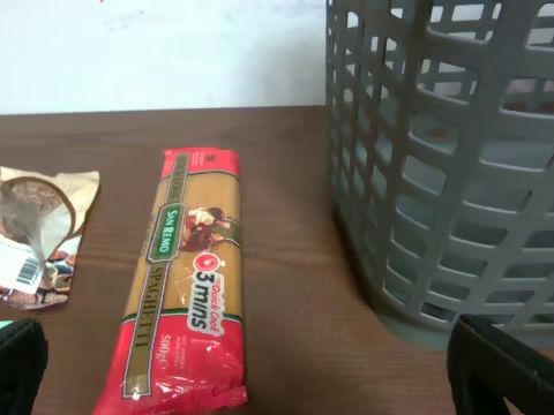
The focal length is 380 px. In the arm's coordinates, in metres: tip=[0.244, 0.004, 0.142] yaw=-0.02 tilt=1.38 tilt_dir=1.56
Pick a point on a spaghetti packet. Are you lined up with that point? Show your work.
Spaghetti packet: at (176, 375)
Where the gripper would land if it went straight down: below the picture
Error right in the picture ≈ -0.034 m
Error up in the picture ≈ 0.062 m
Picture right, in the arm's axes = (cos(yaw), sin(yaw)) = (cos(-0.02), sin(-0.02)) = (1.000, -0.020)
Picture up, in the arm's axes = (-sin(yaw), cos(yaw)) = (0.020, 1.000)
Move = error right × picture right + error up × picture up = -0.034 × (1.000, -0.020) + 0.062 × (0.020, 1.000) = (-0.033, 0.063) m
New position = tip + move = (0.244, 0.004) + (-0.033, 0.063) = (0.211, 0.067) m
Length of the move = √((-0.033)² + 0.063²) = 0.071 m
Lined up (within 0.02 m)? 0.071 ≥ 0.02, so no
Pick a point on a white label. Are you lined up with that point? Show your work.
White label: at (8, 266)
Where the gripper would land if it went straight down: below the picture
Error right in the picture ≈ -0.184 m
Error up in the picture ≈ 0.159 m
Picture right, in the arm's axes = (cos(yaw), sin(yaw)) = (cos(-0.02), sin(-0.02)) = (1.000, -0.020)
Picture up, in the arm's axes = (-sin(yaw), cos(yaw)) = (0.020, 1.000)
Move = error right × picture right + error up × picture up = -0.184 × (1.000, -0.020) + 0.159 × (0.020, 1.000) = (-0.181, 0.163) m
New position = tip + move = (0.244, 0.004) + (-0.181, 0.163) = (0.063, 0.167) m
Length of the move = √((-0.181)² + 0.163²) = 0.244 m
Lined up (within 0.02 m)? 0.244 ≥ 0.02, so no
